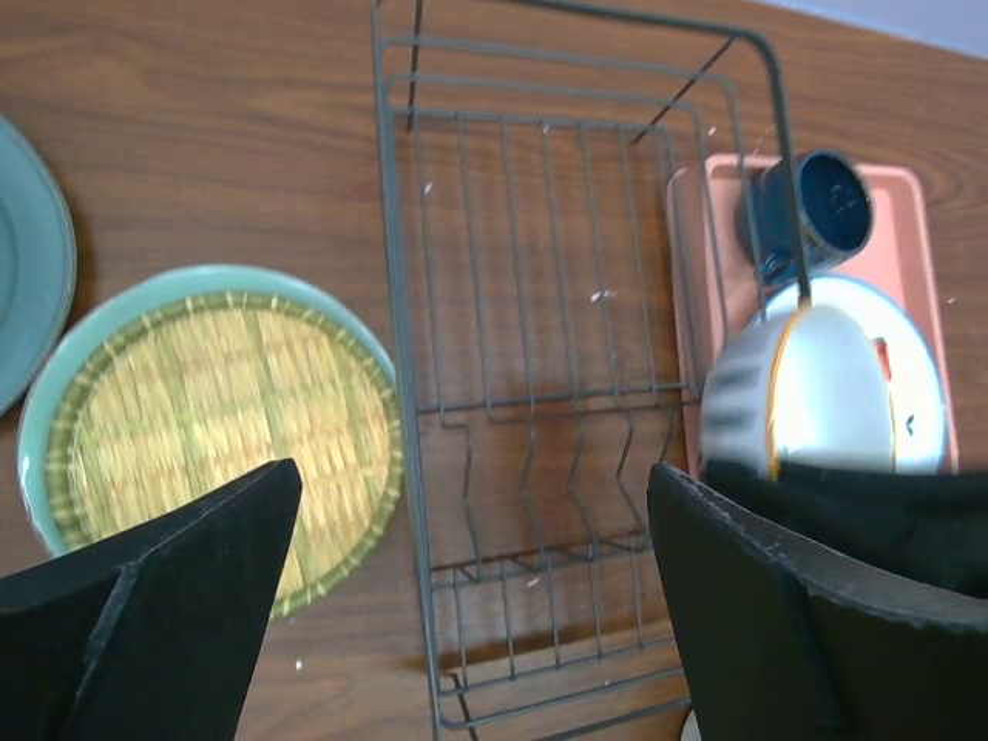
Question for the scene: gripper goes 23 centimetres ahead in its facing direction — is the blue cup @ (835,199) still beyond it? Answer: Yes
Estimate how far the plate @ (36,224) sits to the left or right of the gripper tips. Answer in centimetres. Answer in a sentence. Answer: The off-center distance of the plate @ (36,224) from the gripper centerline is 23.8 centimetres to the left.
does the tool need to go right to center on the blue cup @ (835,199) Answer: Yes
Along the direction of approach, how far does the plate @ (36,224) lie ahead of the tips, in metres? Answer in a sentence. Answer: The along-axis distance from the fingertips to the plate @ (36,224) works out to 0.191 metres.
